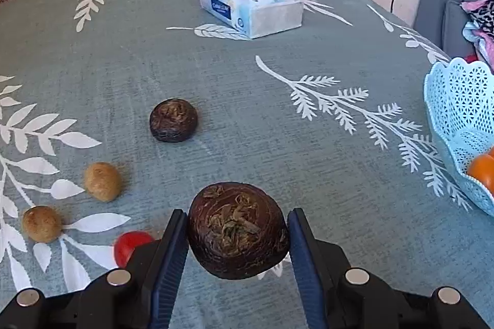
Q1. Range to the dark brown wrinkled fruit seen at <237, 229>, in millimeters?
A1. ~106 mm.

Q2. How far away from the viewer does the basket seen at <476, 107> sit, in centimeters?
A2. ~28.8 cm.

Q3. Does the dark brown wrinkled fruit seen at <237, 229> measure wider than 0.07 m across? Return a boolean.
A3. False

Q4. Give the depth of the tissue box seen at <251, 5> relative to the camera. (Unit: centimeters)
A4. ~35.1 cm.

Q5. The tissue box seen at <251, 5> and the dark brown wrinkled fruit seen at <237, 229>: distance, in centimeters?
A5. ~31.0 cm.

